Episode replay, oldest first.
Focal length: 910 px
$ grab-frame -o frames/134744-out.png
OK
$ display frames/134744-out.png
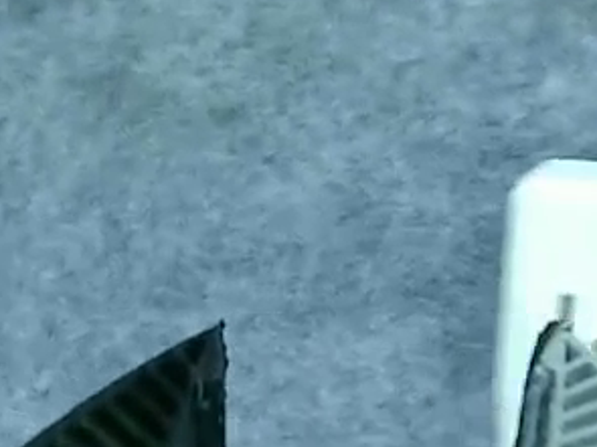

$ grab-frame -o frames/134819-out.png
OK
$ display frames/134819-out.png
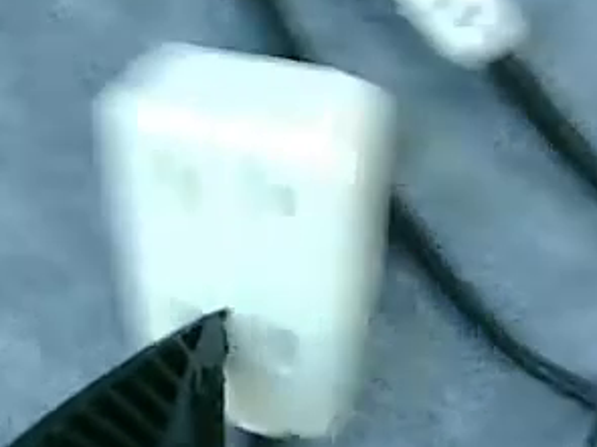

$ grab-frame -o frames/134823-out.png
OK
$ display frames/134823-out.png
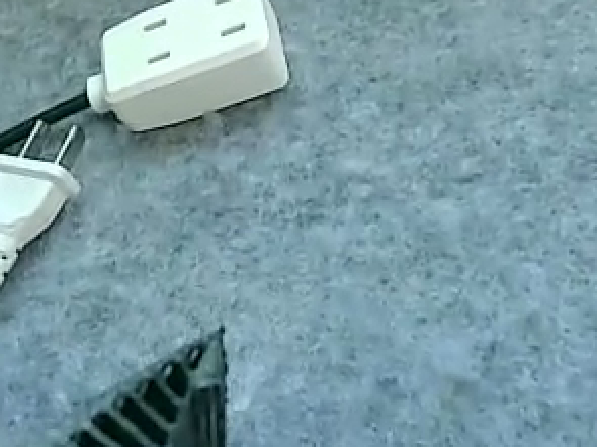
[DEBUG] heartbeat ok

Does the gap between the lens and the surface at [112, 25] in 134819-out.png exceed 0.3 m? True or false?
false
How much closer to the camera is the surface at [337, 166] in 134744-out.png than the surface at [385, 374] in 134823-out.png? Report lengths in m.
0.039 m
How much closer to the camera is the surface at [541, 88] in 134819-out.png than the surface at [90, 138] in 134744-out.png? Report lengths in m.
0.055 m
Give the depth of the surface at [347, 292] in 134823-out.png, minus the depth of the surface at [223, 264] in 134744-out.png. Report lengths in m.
0.036 m
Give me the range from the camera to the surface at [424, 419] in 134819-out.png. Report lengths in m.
0.158 m
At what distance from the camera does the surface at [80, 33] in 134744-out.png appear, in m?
0.182 m
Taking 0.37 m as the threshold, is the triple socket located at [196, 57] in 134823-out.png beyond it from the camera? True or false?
false
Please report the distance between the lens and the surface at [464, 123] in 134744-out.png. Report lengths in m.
0.153 m
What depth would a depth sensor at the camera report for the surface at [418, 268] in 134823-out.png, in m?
0.213 m
